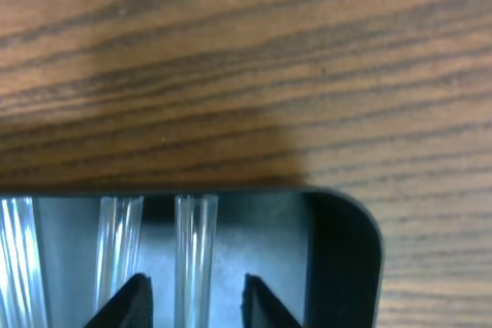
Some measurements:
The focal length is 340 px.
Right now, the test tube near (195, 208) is 5.1 centimetres from the gripper tips.
